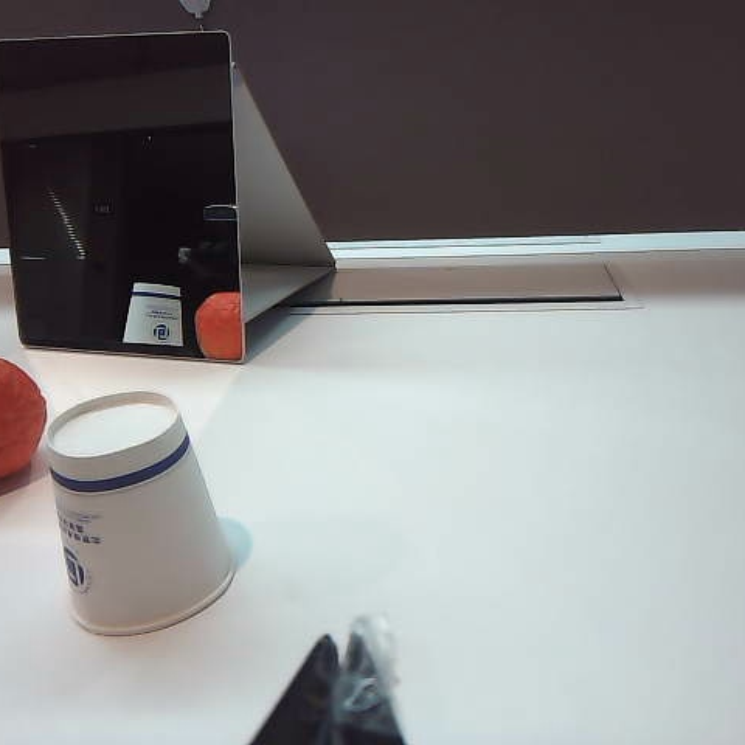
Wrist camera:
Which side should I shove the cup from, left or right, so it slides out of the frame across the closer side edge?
right
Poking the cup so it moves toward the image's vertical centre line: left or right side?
left
